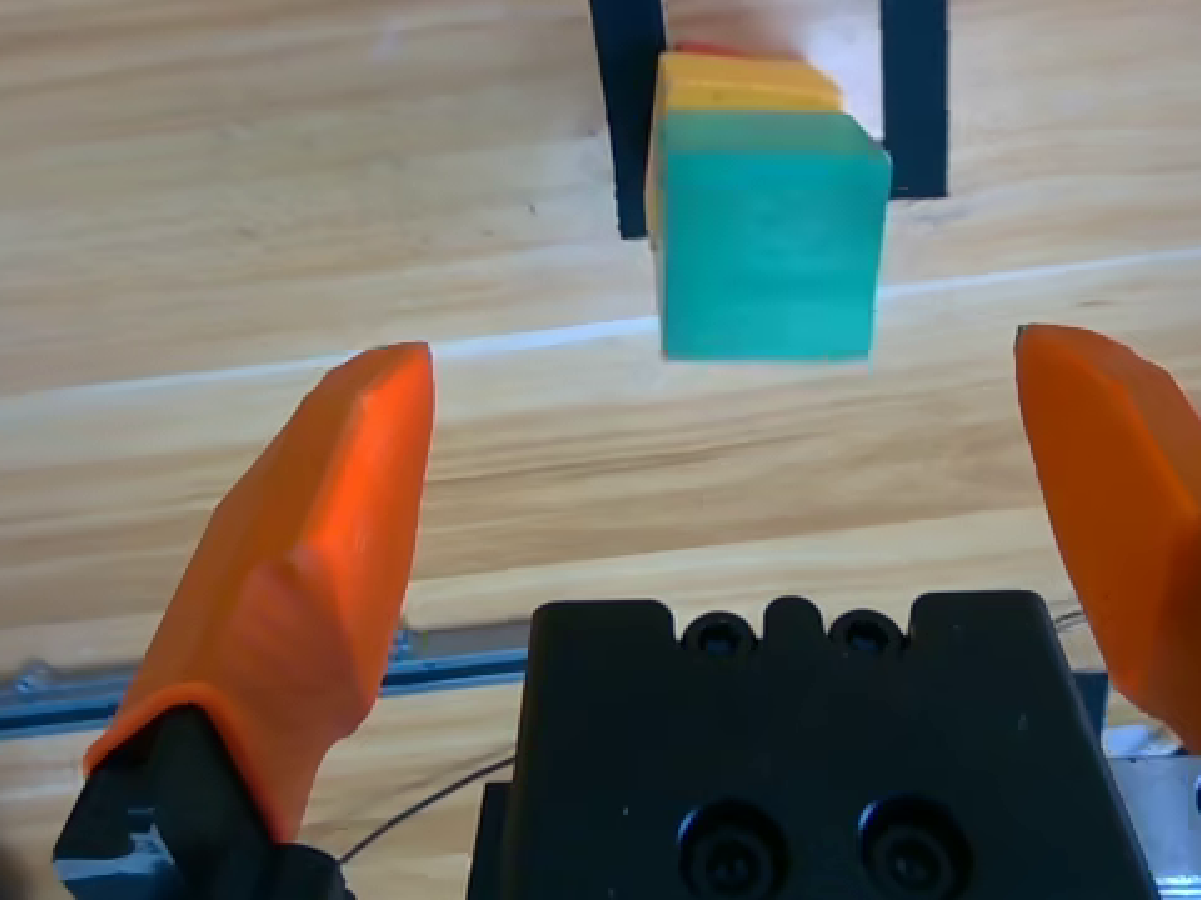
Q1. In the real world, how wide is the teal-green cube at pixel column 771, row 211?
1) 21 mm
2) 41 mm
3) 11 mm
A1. 2) 41 mm

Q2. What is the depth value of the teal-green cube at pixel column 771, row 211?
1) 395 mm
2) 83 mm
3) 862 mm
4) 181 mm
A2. 4) 181 mm

